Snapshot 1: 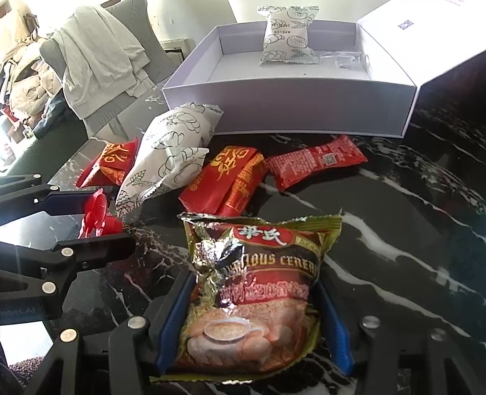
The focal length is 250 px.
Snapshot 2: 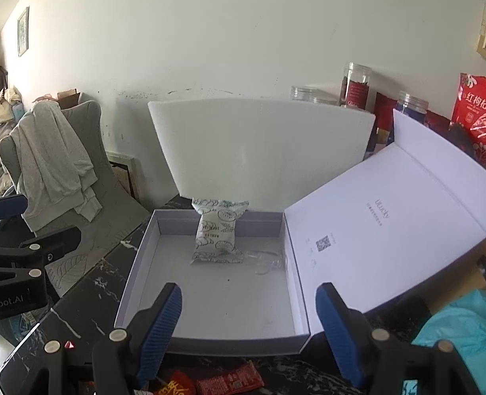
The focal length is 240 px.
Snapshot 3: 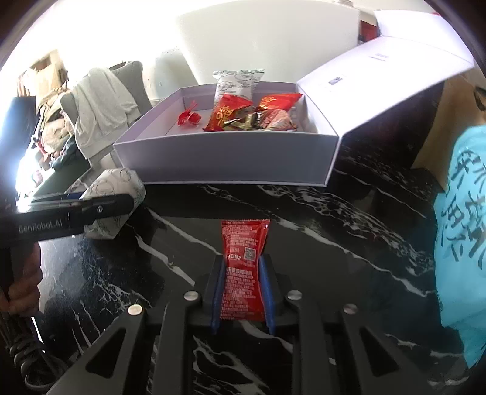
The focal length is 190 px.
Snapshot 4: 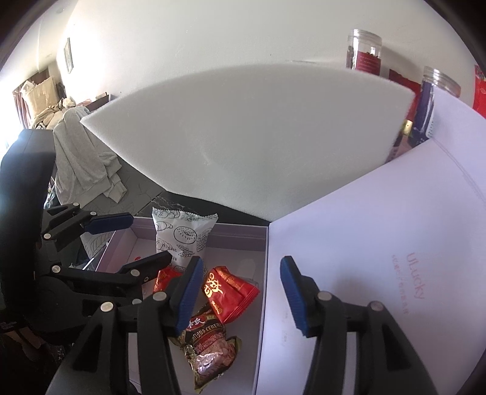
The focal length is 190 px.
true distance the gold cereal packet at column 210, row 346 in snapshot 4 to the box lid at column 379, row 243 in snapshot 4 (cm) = 17.8
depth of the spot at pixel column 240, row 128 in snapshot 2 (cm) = 36.2
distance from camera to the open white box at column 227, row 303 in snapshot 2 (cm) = 31.7
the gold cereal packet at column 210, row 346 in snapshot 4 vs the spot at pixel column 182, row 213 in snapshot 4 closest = gold cereal packet at column 210, row 346 in snapshot 4
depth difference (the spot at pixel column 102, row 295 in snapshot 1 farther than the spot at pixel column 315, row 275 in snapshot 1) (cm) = 5.5
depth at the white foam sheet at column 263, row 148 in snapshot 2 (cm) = 38.0
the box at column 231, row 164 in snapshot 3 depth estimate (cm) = 16.8
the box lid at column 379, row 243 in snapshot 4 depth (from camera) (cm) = 11.2
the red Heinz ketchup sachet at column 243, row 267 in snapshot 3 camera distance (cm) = 12.0
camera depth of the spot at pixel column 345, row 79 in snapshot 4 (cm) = 9.4
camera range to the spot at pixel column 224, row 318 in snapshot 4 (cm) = 16.9
